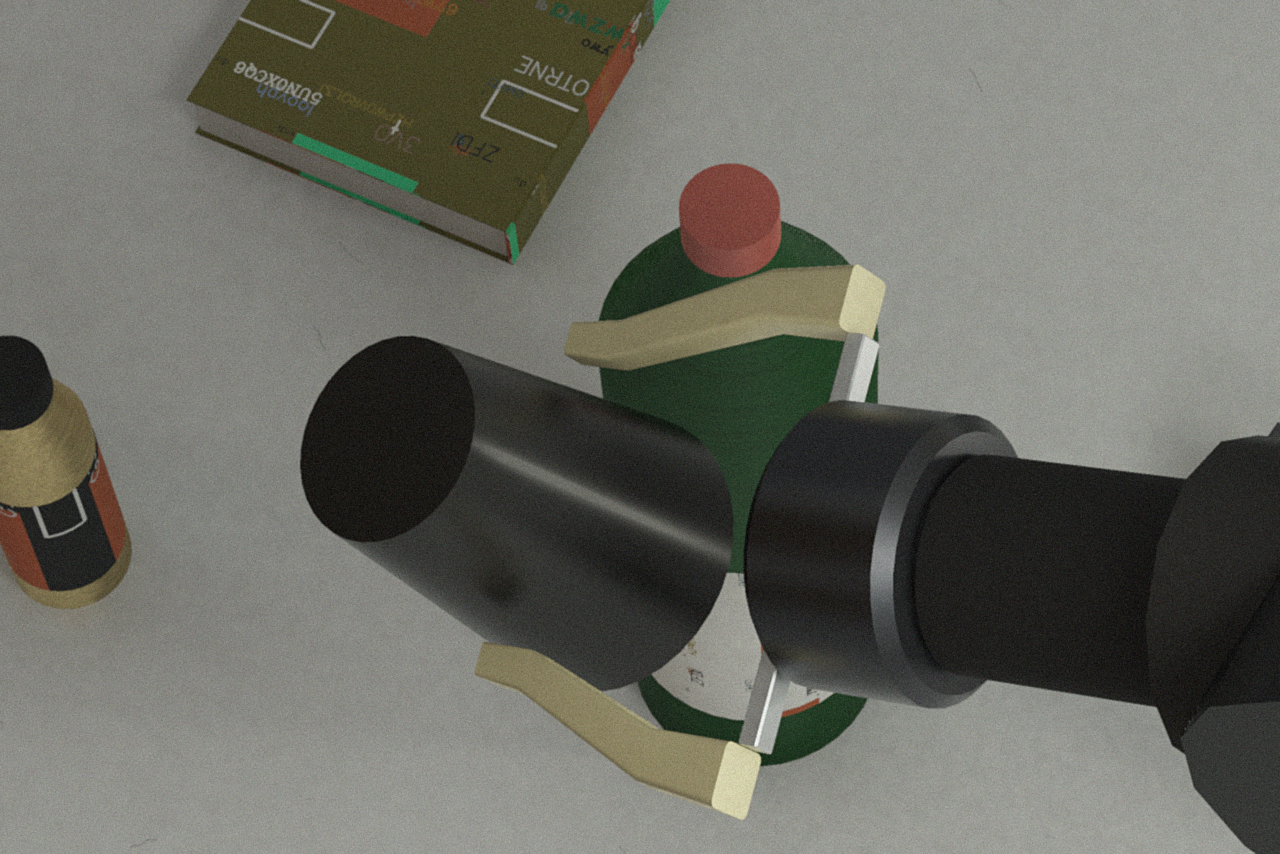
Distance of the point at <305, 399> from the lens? 1.57 m
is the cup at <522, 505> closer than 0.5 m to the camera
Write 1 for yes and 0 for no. 0
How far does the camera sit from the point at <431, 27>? 1.62 m
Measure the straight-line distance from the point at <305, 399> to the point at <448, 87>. 0.13 m
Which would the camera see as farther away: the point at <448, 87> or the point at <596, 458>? The point at <448, 87>
